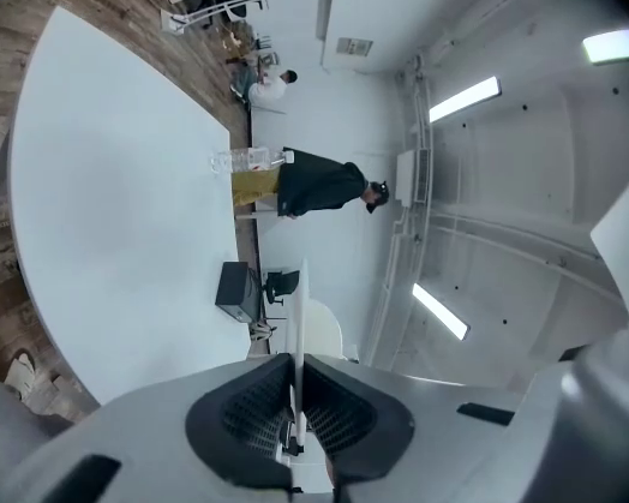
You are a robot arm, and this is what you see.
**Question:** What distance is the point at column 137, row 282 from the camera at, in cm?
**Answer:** 19.0

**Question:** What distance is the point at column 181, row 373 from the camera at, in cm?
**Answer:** 25.8

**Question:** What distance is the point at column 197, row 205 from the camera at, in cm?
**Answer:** 36.1

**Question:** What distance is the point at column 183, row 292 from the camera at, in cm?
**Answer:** 30.2

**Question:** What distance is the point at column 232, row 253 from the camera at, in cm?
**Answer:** 56.2

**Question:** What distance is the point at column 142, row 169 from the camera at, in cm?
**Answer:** 19.5

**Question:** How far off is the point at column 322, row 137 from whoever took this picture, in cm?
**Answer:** 312.6

